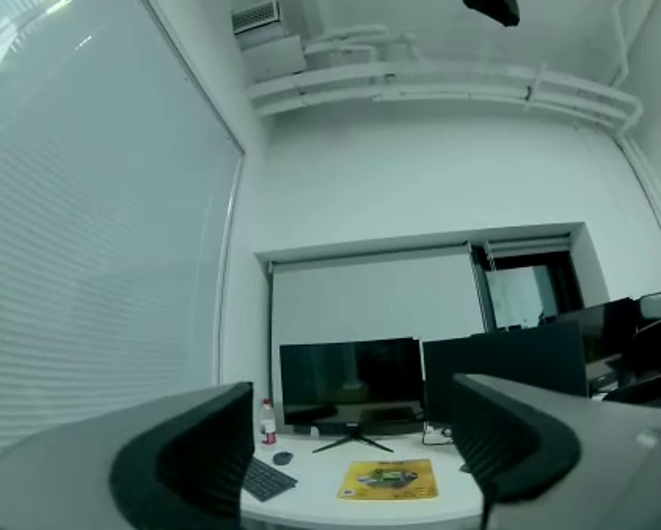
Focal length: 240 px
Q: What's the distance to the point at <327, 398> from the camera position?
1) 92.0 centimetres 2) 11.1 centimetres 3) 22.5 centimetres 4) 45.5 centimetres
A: 1
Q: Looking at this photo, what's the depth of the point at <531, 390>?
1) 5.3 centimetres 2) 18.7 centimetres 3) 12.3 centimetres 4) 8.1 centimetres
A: 1
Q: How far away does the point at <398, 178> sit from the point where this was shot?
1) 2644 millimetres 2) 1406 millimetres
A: 2
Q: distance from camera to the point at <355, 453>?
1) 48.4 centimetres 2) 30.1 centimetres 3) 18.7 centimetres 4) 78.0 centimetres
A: 4
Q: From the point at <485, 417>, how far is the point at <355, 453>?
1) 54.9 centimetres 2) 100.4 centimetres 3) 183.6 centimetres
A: 2
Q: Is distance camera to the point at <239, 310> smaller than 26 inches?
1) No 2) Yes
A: 1
